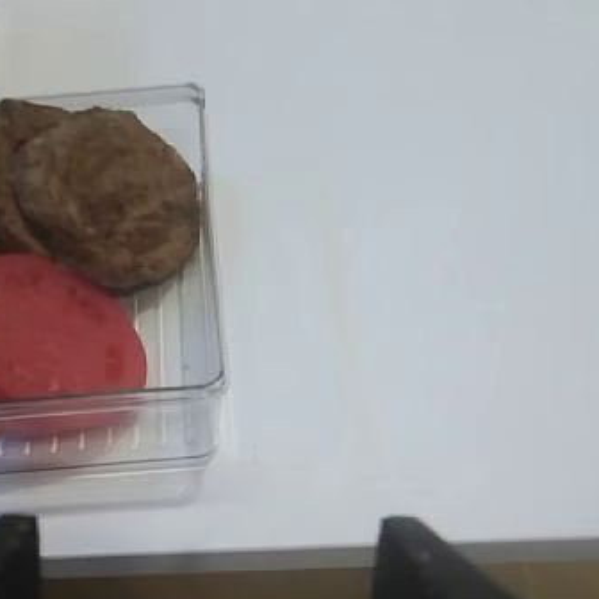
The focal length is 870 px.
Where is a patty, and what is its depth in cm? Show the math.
Pixel: (107, 195)
Edge pixels: (56, 125), (170, 275)
Span in the image = sqrt((170 - 56)^2 + (275 - 125)^2) = 188 px
True span: about 8.2 cm
Distance from the camera = focal length * true span / span in the image = 870 * 8.2 / 188 = 37.9 cm
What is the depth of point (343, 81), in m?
0.501
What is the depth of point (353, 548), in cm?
32.3
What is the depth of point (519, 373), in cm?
36.6
